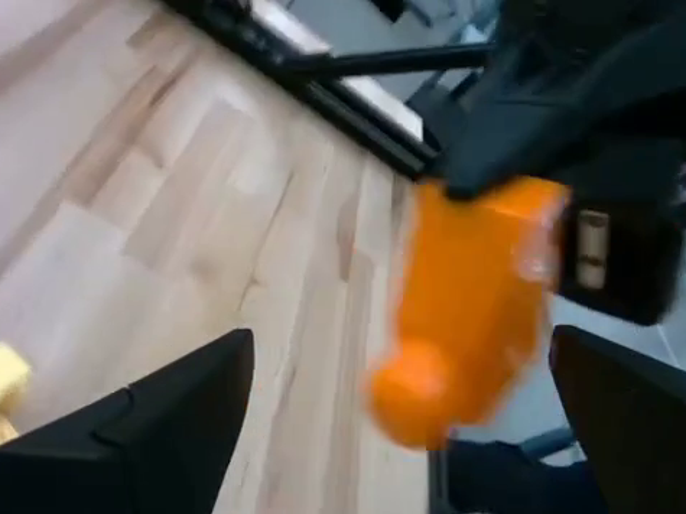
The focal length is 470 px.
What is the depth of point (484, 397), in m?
0.13
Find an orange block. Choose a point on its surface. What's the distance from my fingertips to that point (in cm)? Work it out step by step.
Where the fingertips would meet: at (404, 346), depth: about 11.0 cm
Orange block: at (465, 325), depth: about 11.8 cm
Forward = object depth - fingertip depth = 11.8 - 11.0 = 0.8 cm
Right of the fingertips: about 1.6 cm
Down from the fingertips: about -0.4 cm
Straight-line distance = sqrt(forward^2 + right^2 + down^2) = sqrt(0.8^2 + 1.6^2 + (-0.4)^2) = 1.8 cm
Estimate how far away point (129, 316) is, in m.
0.29
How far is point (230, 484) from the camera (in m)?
0.27
